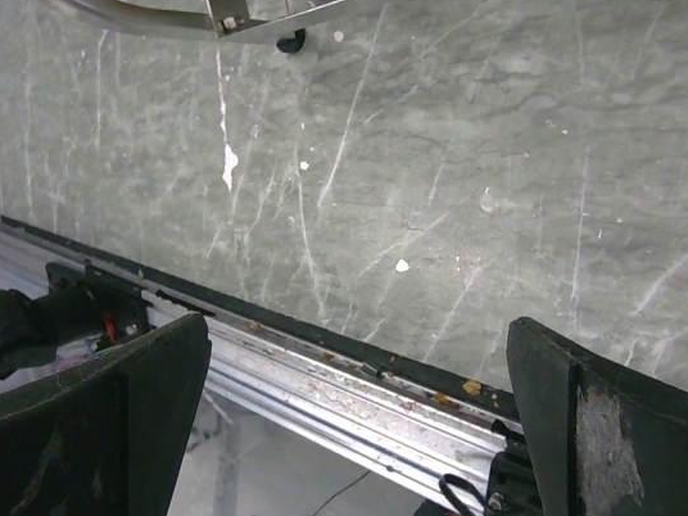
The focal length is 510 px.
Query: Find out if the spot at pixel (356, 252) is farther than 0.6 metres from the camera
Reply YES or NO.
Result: NO
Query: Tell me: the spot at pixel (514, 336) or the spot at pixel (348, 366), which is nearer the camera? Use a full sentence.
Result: Between the spot at pixel (348, 366) and the spot at pixel (514, 336), the nearer to the camera turns out to be the spot at pixel (514, 336).
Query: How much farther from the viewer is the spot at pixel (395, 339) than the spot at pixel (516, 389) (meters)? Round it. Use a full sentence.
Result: Subtracting the depth of the spot at pixel (516, 389) from that of the spot at pixel (395, 339) gives 0.25 metres.
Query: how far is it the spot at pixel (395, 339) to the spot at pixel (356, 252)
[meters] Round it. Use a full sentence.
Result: As the crow flies, the spot at pixel (395, 339) to the spot at pixel (356, 252) is 0.07 metres.
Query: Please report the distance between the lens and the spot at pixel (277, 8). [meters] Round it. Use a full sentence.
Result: The photo places the spot at pixel (277, 8) at a depth of 0.36 metres.
